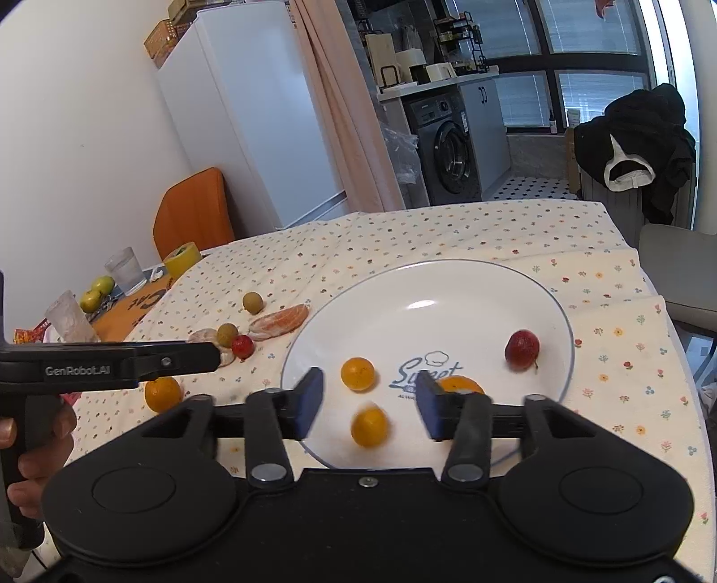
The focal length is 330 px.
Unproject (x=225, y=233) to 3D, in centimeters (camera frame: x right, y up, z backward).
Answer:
(-50.0, 22.0, -108.1)

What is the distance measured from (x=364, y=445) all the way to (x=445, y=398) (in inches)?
4.62

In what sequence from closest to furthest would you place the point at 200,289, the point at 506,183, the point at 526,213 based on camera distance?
1. the point at 526,213
2. the point at 200,289
3. the point at 506,183

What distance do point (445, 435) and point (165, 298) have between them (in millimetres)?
567

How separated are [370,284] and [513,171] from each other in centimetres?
264.3

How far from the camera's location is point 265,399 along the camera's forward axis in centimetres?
9.4

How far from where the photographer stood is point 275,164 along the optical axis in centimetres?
102.7

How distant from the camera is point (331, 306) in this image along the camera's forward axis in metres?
0.291

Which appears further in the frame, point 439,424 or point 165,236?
point 165,236

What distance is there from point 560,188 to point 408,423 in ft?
8.151

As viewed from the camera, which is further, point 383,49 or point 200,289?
point 383,49

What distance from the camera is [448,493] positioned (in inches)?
2.03

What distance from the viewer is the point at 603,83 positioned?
1.584 m

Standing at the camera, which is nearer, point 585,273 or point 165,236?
point 585,273

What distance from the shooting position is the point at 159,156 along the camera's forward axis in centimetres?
114.8

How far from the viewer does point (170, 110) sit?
3.579ft

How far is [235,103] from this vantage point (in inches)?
34.17

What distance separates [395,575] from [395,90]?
5.496 feet

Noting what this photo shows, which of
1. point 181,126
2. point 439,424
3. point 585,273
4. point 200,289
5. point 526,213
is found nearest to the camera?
point 439,424

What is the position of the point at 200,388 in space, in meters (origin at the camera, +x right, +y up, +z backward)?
(-0.175, -0.095, -0.307)

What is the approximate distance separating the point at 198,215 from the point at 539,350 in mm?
1253

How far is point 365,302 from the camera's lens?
0.297m

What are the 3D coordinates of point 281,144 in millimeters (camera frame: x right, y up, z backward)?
(-296, 517, -1027)
